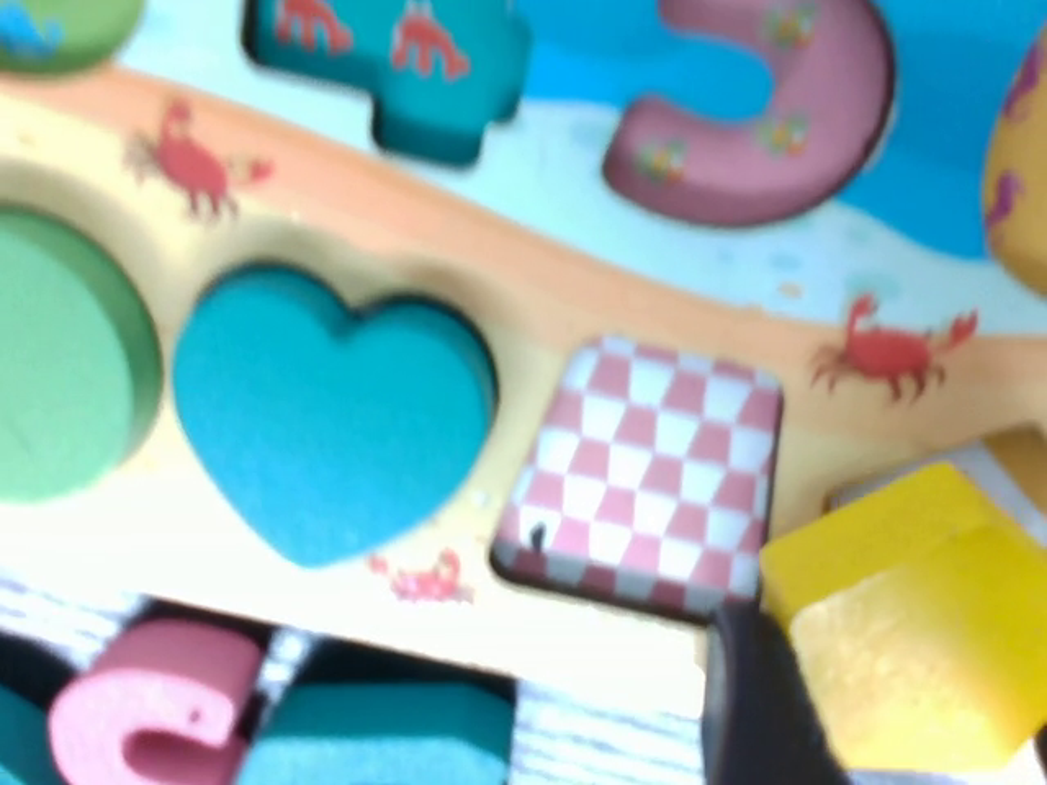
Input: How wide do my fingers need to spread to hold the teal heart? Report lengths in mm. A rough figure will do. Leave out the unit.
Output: 32
